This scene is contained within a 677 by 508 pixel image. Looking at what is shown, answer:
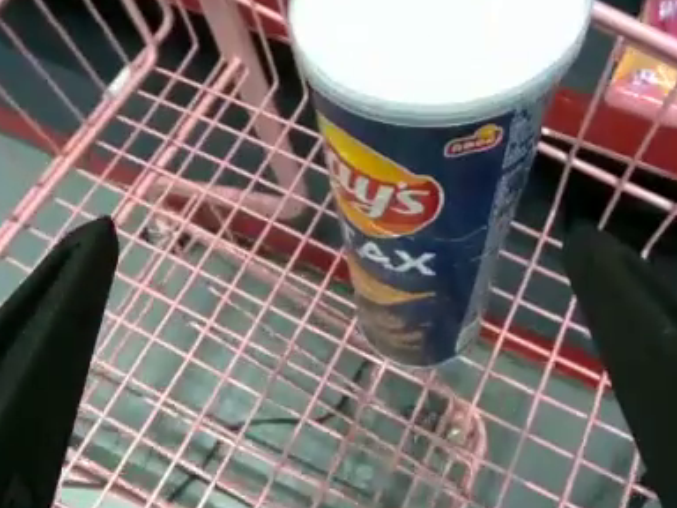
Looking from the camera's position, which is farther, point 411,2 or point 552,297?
point 552,297

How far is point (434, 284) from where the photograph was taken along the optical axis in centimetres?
20.2

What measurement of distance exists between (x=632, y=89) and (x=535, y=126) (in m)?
0.400

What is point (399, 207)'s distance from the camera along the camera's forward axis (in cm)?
15.7

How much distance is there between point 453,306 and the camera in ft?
0.730

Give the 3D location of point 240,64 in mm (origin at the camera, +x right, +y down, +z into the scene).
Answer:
(-70, -135, 406)

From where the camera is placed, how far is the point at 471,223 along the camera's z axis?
0.167 metres

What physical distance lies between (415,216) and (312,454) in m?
0.784

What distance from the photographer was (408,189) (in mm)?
149

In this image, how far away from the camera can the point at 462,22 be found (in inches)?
5.01

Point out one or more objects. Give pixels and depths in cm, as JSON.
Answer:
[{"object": "blue chip can", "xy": [431, 168], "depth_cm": 13.9}]

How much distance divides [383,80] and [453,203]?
0.045 m

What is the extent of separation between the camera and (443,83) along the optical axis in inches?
4.82

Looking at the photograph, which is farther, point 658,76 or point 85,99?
point 85,99

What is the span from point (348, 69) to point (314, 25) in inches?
0.56

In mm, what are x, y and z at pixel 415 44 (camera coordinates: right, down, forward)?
(16, -45, 126)

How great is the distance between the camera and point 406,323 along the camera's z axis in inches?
9.39

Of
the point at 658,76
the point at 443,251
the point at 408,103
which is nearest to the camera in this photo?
the point at 408,103
